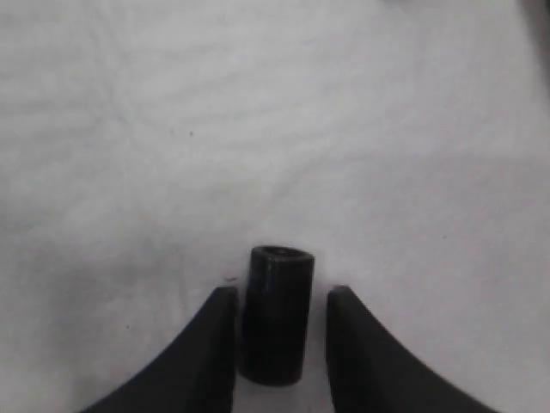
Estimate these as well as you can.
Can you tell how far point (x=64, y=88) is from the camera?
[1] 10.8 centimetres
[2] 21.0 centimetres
[1]

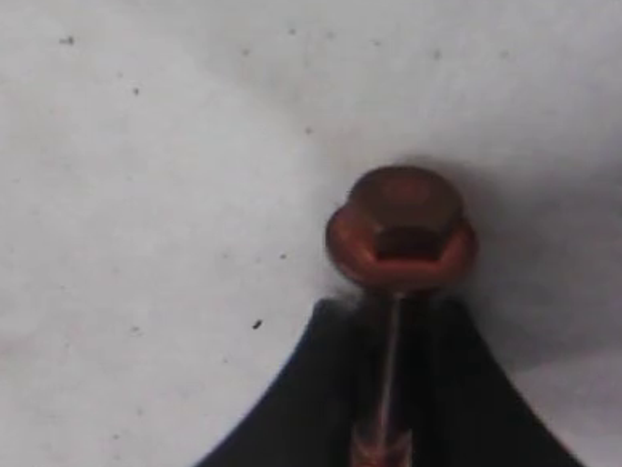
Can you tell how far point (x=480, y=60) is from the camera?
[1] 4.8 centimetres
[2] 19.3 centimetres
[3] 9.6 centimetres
[3]

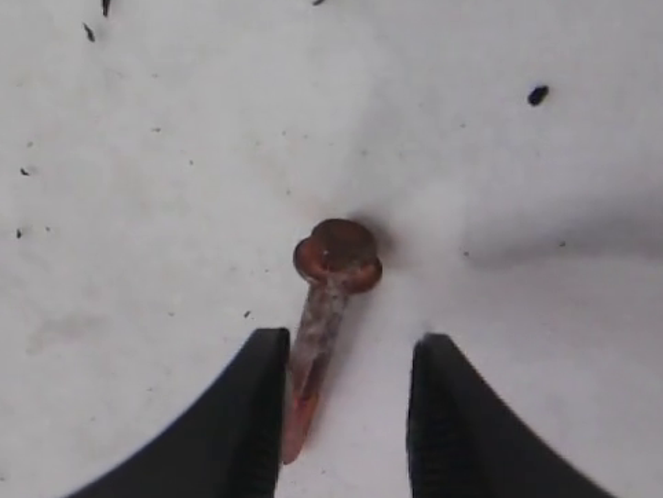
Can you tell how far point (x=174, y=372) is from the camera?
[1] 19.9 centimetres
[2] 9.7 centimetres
[1]

